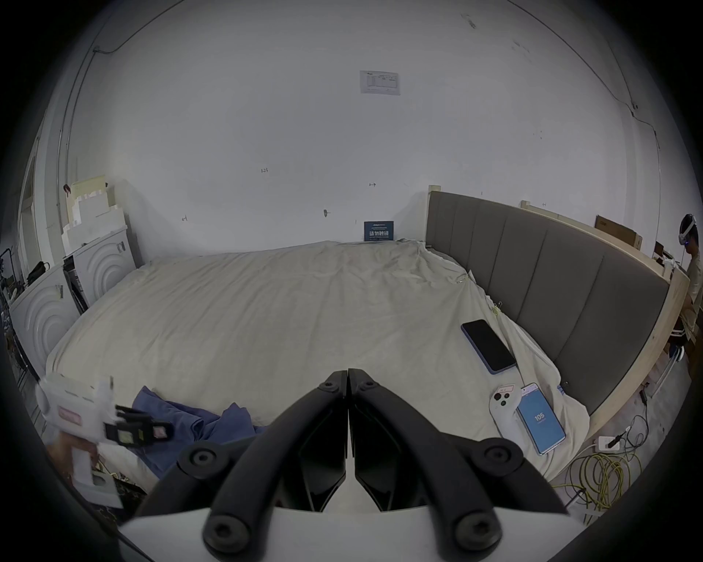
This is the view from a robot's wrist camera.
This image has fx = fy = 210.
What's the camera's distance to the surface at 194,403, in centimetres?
29.5 centimetres
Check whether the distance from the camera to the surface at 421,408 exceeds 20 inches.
Nope
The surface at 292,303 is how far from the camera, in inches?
24.2 inches
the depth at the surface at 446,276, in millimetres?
711 millimetres
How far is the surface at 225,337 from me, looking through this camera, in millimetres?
472 millimetres
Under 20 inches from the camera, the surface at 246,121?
Nope
